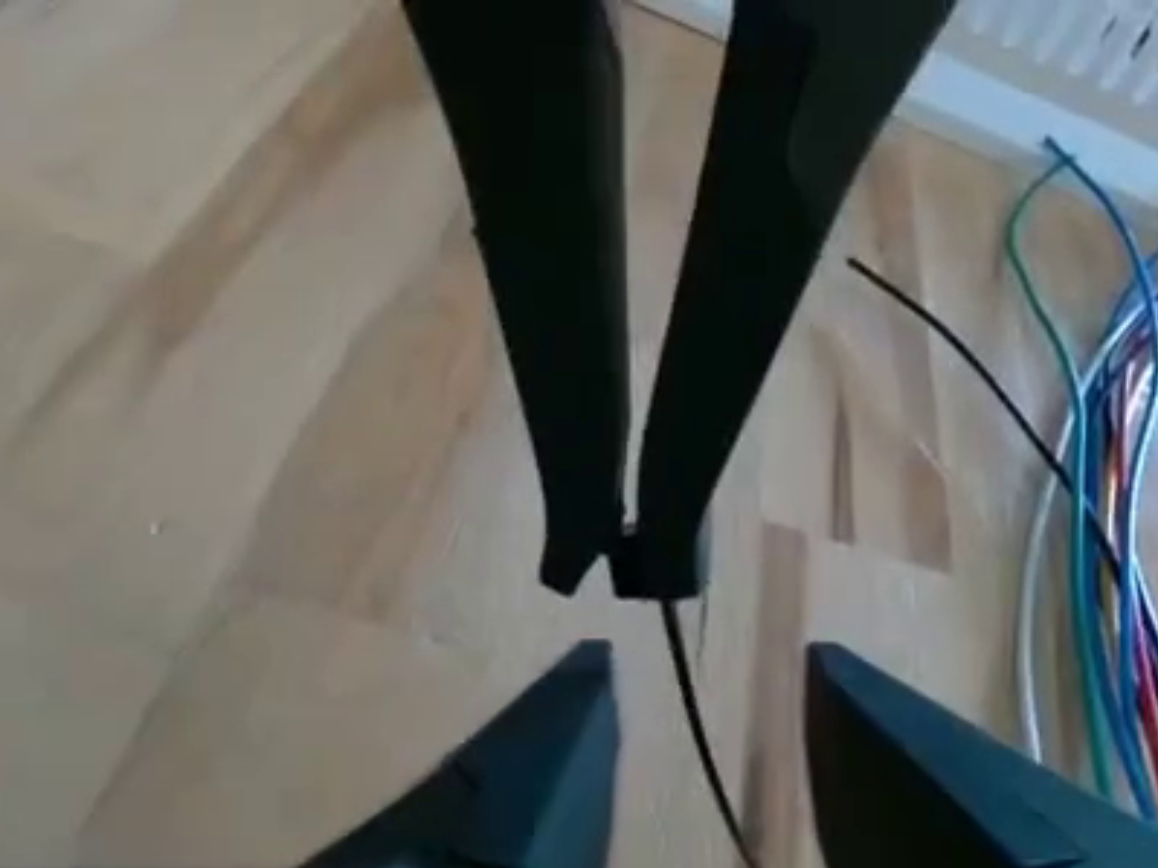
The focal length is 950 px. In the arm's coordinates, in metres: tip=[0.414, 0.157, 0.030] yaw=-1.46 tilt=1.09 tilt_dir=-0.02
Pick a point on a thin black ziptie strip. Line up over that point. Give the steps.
Thin black ziptie strip: at (697, 712)
Spot straight below the gripper: (631, 839)
Gap right in the image ≈ 0.012 m
Gap up in the image ≈ 0.023 m
Image right, in the arm's axes = (cos(yaw), sin(yaw)) = (cos(-1.46), sin(-1.46)) = (0.111, -0.994)
Image up, in the arm's axes = (-sin(yaw), cos(yaw)) = (0.994, 0.111)
Move = gap right × image right + gap up × image up = 0.012 × (0.111, -0.994) + 0.023 × (0.994, 0.111) = (0.024, -0.009) m
New position = tip + move = (0.414, 0.157) + (0.024, -0.009) = (0.438, 0.148) m
Length of the move = √(0.024² + (-0.009)²) = 0.026 m
Already lined up (within 0.02 m)? 0.026 ≥ 0.02, so no
